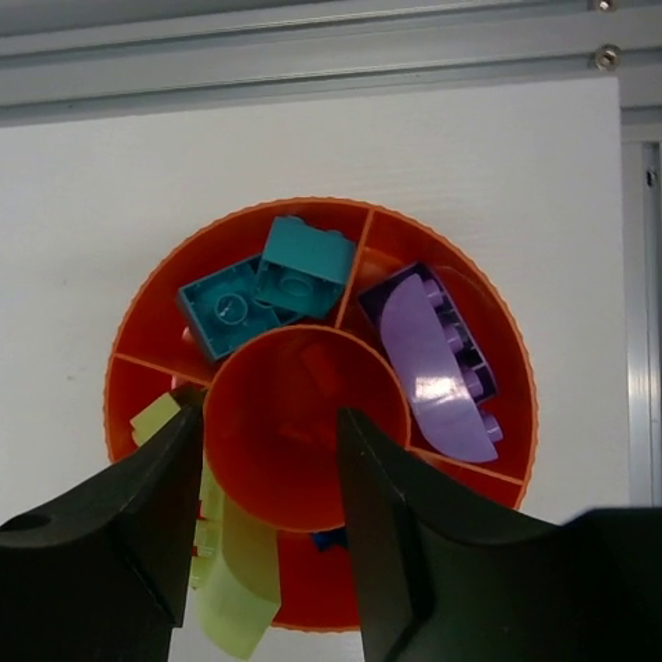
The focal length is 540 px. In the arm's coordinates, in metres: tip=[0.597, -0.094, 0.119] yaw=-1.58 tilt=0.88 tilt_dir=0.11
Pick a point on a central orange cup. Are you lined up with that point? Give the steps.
Central orange cup: pixel (246, 440)
Going straight down, the gripper lands at: (308, 385)
Offset right in the image ≈ -0.014 m
Offset up in the image ≈ -0.013 m
Image right, in the arm's axes = (cos(yaw), sin(yaw)) = (cos(-1.58), sin(-1.58)) = (-0.009, -1.000)
Image up, in the arm's axes = (-sin(yaw), cos(yaw)) = (1.000, -0.009)
Move = offset right * image right + offset up * image up = -0.014 * (-0.009, -1.000) + (-0.013) * (1.000, -0.009) = (-0.013, 0.014) m
Goal = tip + move = (0.597, -0.094) + (-0.013, 0.014) = (0.584, -0.080) m
Length of the move = sqrt((-0.013)^2 + 0.014^2) = 0.019 m
Lined up (within 0.02 m)? 0.019 < 0.02, so yes
